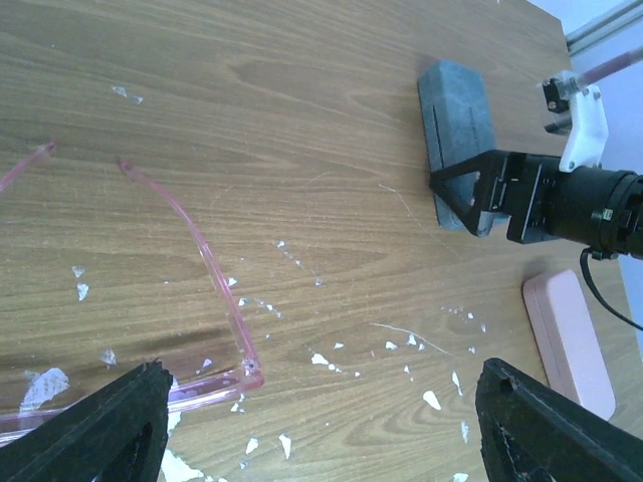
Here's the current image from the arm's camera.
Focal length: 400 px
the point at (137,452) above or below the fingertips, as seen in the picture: Below.
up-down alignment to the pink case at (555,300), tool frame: 15.1 centimetres down.
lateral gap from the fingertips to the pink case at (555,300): 23.9 centimetres to the right.
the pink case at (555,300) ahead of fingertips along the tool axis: 26.5 centimetres.
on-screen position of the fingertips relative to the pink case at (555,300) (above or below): Below.
